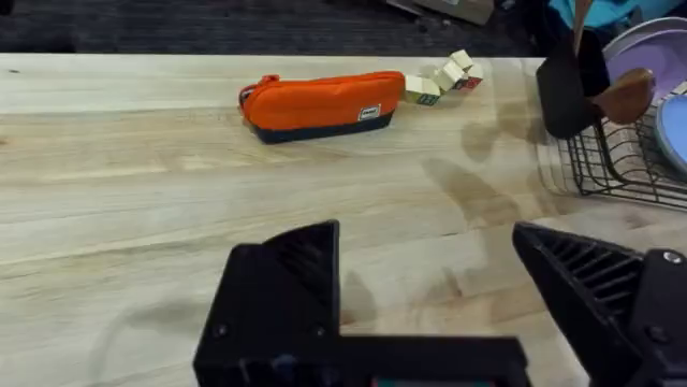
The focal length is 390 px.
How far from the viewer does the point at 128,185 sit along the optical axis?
0.48 meters

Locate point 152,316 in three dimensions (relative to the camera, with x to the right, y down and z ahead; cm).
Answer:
(-21.0, 13.3, 43.8)

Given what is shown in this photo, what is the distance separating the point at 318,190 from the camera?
0.55 meters

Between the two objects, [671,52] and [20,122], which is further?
[671,52]

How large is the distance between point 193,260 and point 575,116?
1.945ft

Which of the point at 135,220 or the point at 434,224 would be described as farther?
the point at 434,224

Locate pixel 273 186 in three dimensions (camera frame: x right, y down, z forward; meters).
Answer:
(-0.091, -0.015, 0.529)

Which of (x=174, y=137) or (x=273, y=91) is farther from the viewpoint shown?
(x=174, y=137)

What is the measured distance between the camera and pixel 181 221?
482 mm

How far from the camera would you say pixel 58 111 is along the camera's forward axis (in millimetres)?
487

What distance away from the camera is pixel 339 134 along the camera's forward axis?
1.917ft

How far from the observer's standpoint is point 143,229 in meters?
0.47

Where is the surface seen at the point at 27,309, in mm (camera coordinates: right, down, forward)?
(-328, 117, 409)

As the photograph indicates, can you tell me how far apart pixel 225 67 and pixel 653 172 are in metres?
0.80

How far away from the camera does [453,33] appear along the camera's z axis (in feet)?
6.58

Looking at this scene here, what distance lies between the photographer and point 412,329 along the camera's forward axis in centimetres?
51.5

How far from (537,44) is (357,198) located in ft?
6.90

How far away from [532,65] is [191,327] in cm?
75.0

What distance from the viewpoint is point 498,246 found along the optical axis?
0.60 metres

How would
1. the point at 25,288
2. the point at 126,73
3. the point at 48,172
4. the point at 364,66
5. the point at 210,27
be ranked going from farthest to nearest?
the point at 210,27
the point at 364,66
the point at 126,73
the point at 48,172
the point at 25,288

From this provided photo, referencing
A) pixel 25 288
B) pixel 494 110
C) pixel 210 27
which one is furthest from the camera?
pixel 210 27

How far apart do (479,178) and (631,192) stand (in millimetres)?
322

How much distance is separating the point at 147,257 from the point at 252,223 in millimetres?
128
